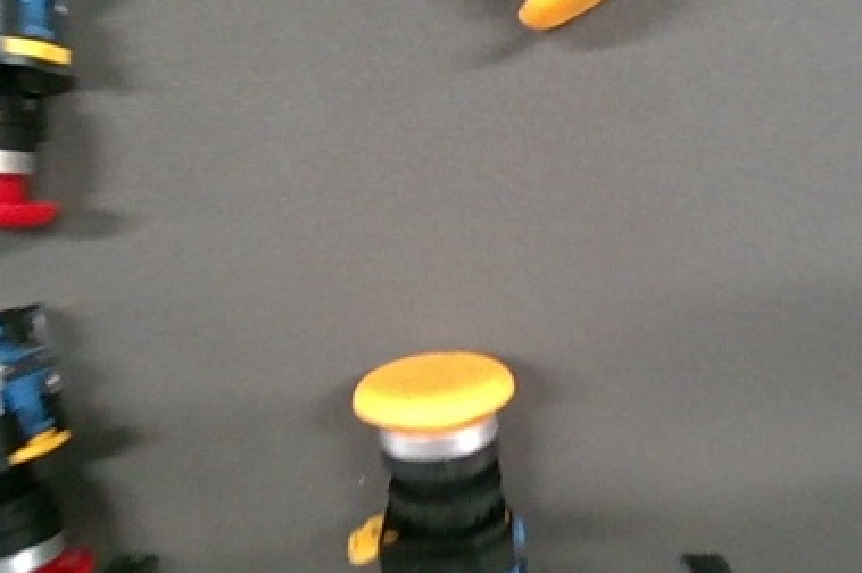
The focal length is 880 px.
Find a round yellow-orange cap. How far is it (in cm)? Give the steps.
Pixel: (433, 392)
Opposite edges: (355, 391), (512, 391)
Span in pixels = 512 - 355 = 157 px
Actual span ~ 3.7 cm
Depth = focal length * actual span / span in pixels = 880 * 3.7 / 157 = 20.7 cm
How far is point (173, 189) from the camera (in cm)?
22.7
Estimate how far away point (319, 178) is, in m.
0.225
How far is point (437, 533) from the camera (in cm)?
21.1
